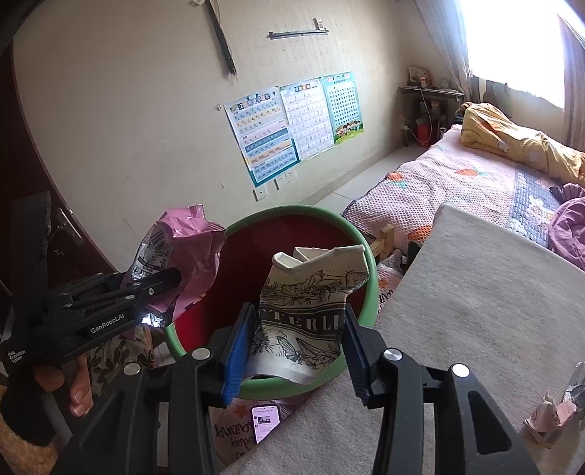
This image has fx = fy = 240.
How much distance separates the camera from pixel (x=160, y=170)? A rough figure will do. 110 cm
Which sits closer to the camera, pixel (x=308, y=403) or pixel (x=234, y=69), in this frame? pixel (x=308, y=403)
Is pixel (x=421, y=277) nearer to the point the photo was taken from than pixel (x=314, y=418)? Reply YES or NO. NO
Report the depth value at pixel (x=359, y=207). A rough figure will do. 91 cm
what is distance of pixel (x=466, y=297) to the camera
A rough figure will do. 22 cm
